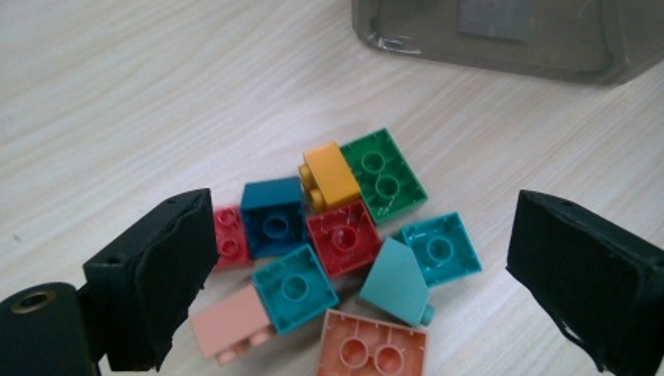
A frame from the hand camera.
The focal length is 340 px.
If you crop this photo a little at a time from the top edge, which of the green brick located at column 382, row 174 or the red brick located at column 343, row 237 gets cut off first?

the green brick

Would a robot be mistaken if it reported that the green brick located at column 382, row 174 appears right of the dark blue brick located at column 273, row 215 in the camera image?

no

